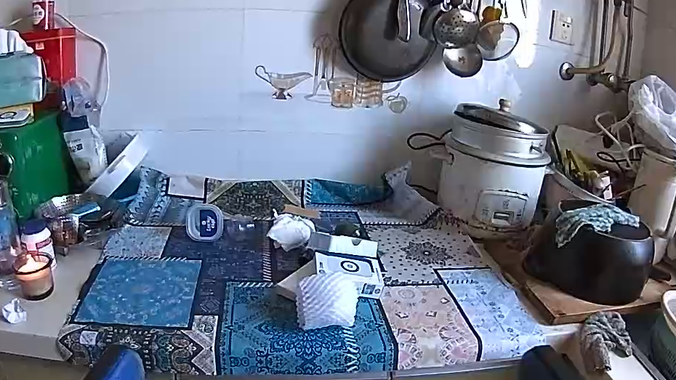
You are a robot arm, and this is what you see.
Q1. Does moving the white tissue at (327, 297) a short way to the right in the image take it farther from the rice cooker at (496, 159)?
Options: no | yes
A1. no

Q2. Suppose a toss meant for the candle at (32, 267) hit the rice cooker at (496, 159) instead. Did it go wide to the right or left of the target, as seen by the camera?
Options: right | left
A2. right

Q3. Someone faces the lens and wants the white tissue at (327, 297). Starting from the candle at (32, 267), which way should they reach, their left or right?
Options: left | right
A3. left

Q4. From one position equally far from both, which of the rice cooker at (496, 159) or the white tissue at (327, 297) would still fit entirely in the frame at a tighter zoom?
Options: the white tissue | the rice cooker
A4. the white tissue

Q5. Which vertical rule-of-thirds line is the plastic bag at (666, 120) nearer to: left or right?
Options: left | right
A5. right

